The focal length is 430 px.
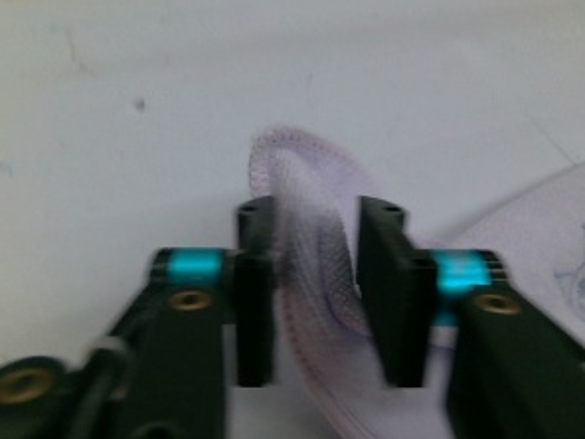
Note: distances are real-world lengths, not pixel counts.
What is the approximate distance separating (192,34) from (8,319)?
0.16 m

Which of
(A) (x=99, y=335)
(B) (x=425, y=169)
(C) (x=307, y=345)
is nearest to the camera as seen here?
(C) (x=307, y=345)

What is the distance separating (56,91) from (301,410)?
16.3cm

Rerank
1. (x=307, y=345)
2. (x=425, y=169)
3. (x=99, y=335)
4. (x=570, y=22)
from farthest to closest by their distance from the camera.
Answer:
1. (x=570, y=22)
2. (x=425, y=169)
3. (x=99, y=335)
4. (x=307, y=345)

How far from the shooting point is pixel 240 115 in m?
0.19

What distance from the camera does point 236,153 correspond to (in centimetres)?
18.0

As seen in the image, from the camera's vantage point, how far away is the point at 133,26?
214 millimetres

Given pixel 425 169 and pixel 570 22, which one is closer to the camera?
pixel 425 169

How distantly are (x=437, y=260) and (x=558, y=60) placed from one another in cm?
24.9

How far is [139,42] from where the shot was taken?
8.21 inches

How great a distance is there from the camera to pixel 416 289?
77 mm

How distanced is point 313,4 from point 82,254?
19.6 cm

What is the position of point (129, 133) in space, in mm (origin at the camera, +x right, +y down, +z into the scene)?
(-68, -36, 176)

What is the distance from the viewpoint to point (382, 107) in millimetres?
211

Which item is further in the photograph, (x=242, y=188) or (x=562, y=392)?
(x=242, y=188)

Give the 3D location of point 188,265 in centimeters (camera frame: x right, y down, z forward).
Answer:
(-1.9, 0.9, 7.9)

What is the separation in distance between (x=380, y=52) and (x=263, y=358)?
20.4 centimetres

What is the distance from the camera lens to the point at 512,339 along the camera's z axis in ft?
0.21

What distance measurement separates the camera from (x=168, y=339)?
2.37 inches

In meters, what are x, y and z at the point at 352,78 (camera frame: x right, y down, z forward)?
(0.031, -0.073, 0.220)

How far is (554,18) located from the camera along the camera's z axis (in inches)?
11.52

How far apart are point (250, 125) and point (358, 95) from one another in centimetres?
6.0
